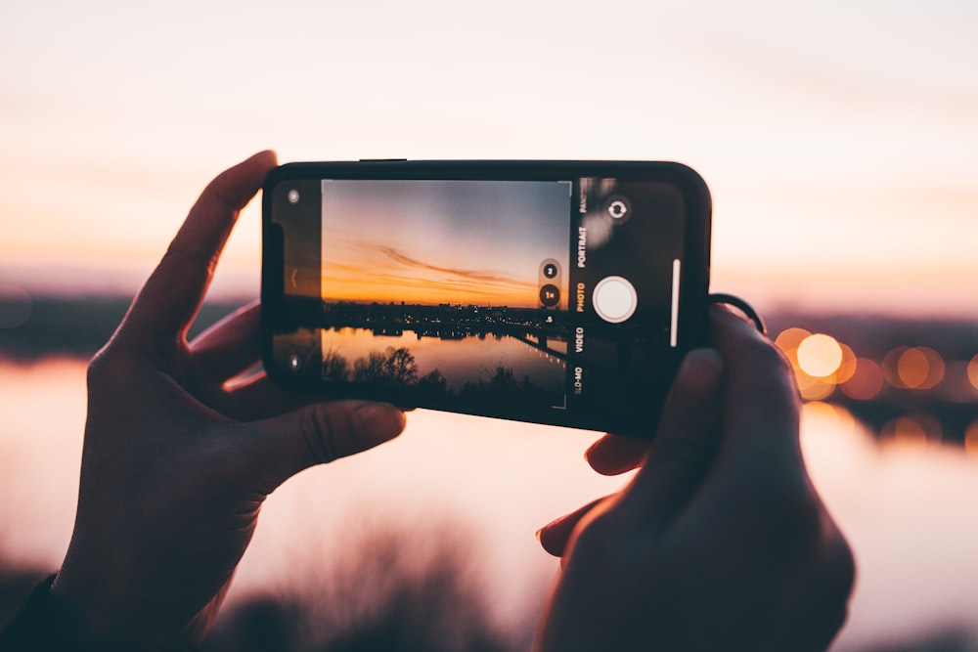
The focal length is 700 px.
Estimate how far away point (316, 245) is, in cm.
25.8
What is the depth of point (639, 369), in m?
0.22
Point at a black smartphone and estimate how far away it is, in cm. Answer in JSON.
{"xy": [488, 285], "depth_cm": 23.7}
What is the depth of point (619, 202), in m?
0.22
